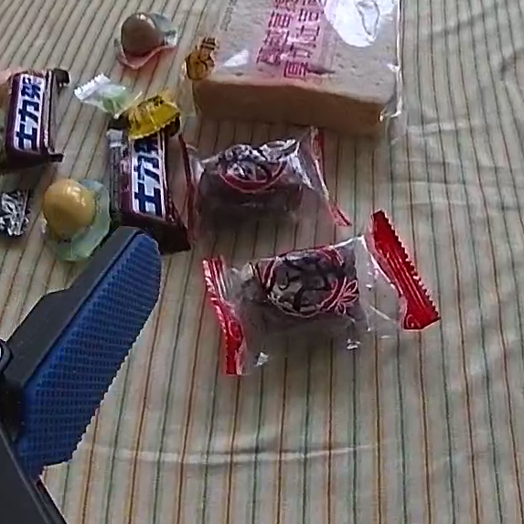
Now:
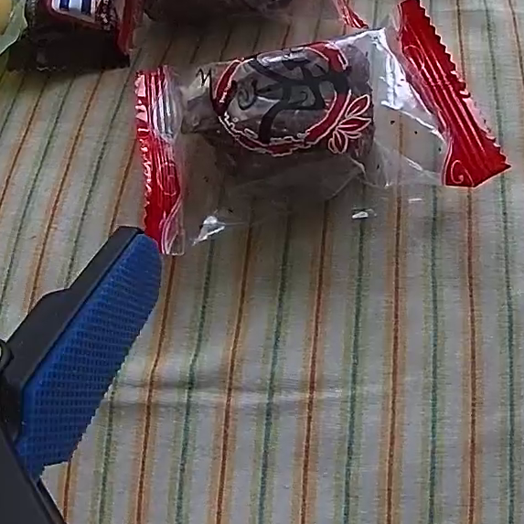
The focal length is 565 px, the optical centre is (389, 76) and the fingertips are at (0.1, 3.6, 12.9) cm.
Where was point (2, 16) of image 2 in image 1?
[89, 209]
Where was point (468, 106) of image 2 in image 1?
[417, 280]
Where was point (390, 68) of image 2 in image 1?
[368, 258]
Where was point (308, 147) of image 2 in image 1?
[323, 312]
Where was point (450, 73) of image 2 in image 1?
[405, 260]
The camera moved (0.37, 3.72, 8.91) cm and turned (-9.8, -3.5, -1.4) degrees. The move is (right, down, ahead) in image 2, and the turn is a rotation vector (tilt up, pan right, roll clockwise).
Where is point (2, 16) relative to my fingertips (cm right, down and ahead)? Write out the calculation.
Match in image 1: (89, 209)
Lens distortion: too large to triangulate
Depth by eye ≈ 14.9 cm
Right of the camera ≈ -12.4 cm
Down from the camera ≈ -1.9 cm
Offset = (right, down, depth) - fingertips = (-12.4, -1.9, 14.9) - (0.1, 3.6, 12.9) = (-12.5, -5.5, 2.0) cm
Is that point where the fingertips would close? no
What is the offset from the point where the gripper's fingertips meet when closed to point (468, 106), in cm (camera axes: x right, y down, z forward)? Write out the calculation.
Match in image 1: (417, 280)
Lens distortion: too large to triangulate
Depth by eye ≈ 13.6 cm
Right of the camera = (x - centre x) * depth / focal length = (468 - 389) * 13.6 / 565 = 1.9 cm
Down from the camera = (y - centre y) * depth / focal length = (106 - 76) * 13.6 / 565 = 0.7 cm
Offset = (right, down, depth) - fingertips = (1.9, 0.7, 13.6) - (0.1, 3.6, 12.9) = (1.8, -2.9, 0.7) cm
Is that point where the fingertips would close? no
